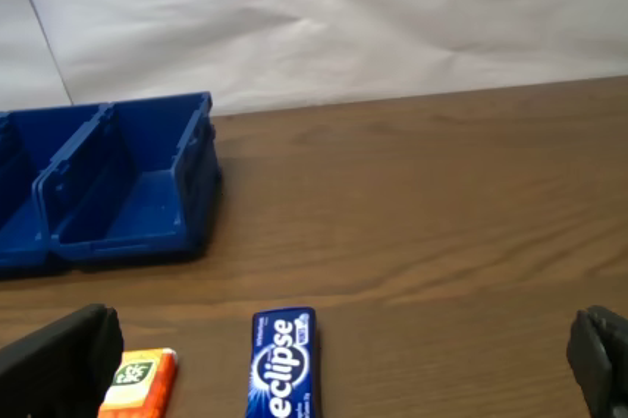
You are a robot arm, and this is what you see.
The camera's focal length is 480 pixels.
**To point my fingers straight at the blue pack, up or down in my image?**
Down.

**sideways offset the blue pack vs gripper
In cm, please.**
Left: 3.9 cm.

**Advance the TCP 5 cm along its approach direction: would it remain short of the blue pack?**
Yes.

